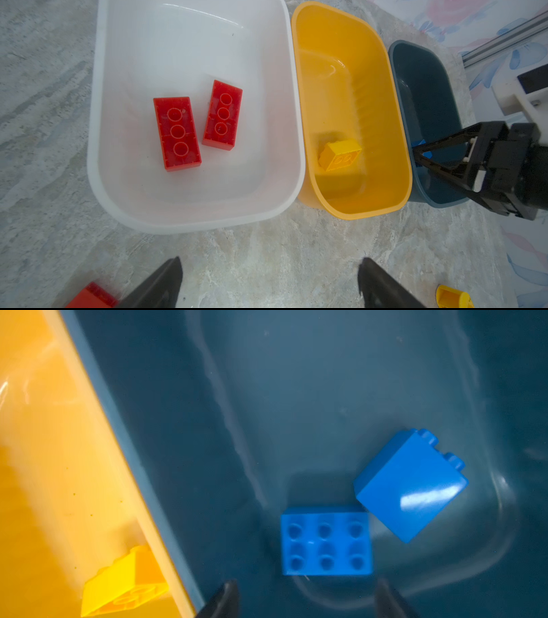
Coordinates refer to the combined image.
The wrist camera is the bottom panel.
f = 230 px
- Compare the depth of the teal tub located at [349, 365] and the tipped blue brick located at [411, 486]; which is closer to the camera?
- The tipped blue brick.
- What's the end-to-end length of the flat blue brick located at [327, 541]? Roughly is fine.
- ~5 centimetres.
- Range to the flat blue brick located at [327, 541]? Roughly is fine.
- ~13 centimetres.
